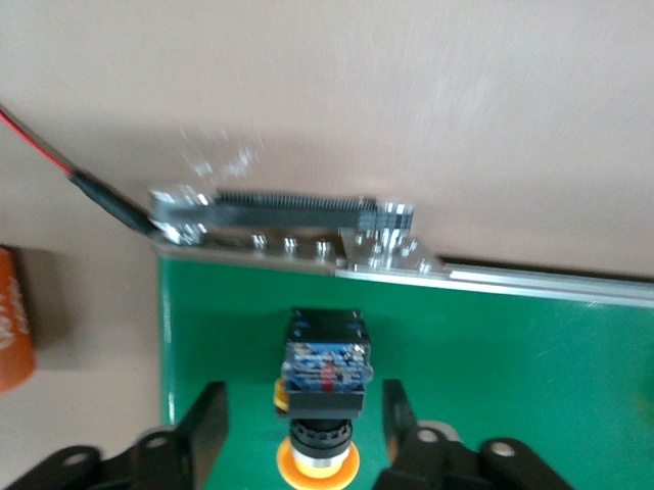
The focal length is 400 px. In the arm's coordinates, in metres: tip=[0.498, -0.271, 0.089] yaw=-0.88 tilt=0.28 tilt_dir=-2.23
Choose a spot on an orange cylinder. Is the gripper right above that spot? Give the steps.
Orange cylinder: pixel (16, 351)
Where the gripper would land: (305, 399)
Offset right in the image ≈ -0.167 m
Offset up in the image ≈ -0.017 m (as if seen from straight overhead; perspective puts the point's pixel above the landing spot)
Image right, in the arm's axes = (cos(yaw), sin(yaw)) = (cos(-0.88), sin(-0.88)) = (0.637, -0.771)
Image up, in the arm's axes = (-sin(yaw), cos(yaw)) = (0.771, 0.637)
Move = offset right × image right + offset up × image up = -0.167 × (0.637, -0.771) + (-0.017) × (0.771, 0.637) = (-0.119, 0.118) m
New position = tip + move = (0.498, -0.271) + (-0.119, 0.118) = (0.379, -0.153) m
Length of the move = √((-0.119)² + 0.118²) = 0.168 m
Lined up (within 0.02 m)? 0.168 ≥ 0.02, so no
